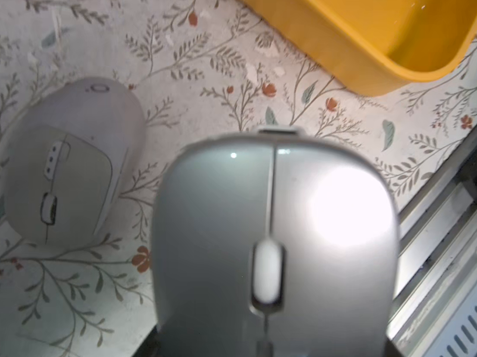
Prompt: In this image, is the beige mouse at column 73, row 165 narrower than 5 inches?
Response: yes

Prompt: Along the viewing direction, how far away is the beige mouse at column 73, row 165 (inches)? Round it. Answer in a sentence.
Response: I'd say 7 inches.

